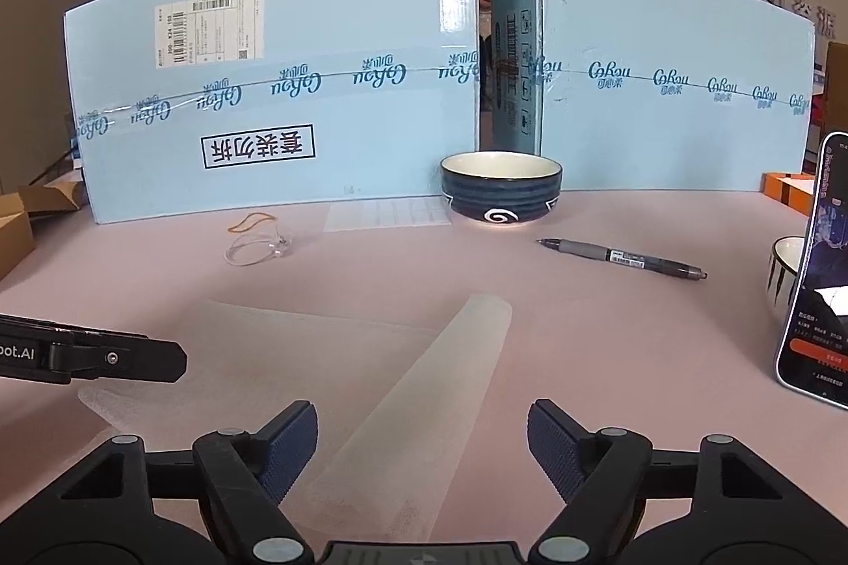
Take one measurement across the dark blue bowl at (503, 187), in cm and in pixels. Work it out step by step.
Real size ≈ 10.8 cm
Opposite edges: (441, 187), (560, 187)
Size in pixels = 560 - 441 = 119 px
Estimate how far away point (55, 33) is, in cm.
186.3
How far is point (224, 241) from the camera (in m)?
0.435
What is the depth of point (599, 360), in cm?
25.9
